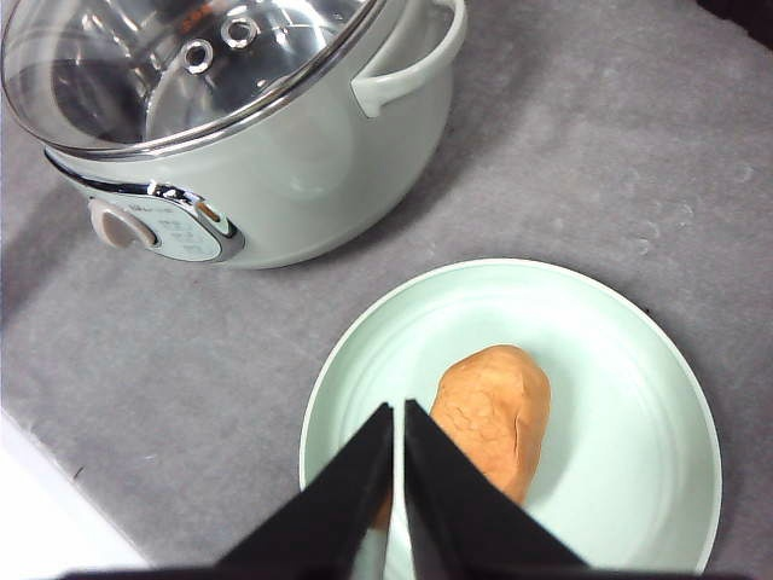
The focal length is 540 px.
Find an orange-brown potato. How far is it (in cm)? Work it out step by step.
Location: (492, 404)
Opposite edges: (459, 362), (539, 451)
Apparent size = sqrt((539 - 459)^2 + (451 - 362)^2) = 120 px
Physical size ≈ 5.3 cm
Distance from the camera = focal length * physical size / apparent size = 540 * 5.3 / 120 = 23.9 cm
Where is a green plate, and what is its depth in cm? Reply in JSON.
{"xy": [626, 486], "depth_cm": 26.5}
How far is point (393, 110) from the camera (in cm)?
28.1
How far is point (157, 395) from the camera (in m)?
0.356
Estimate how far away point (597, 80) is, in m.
0.369
